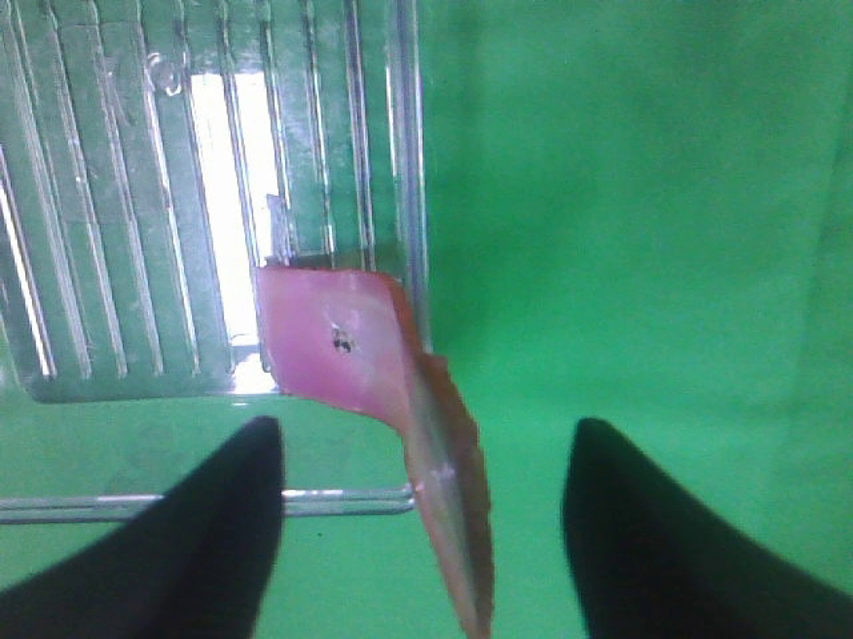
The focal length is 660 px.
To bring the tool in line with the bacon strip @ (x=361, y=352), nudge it left.
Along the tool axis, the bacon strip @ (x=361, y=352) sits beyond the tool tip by 6.5 centimeters.
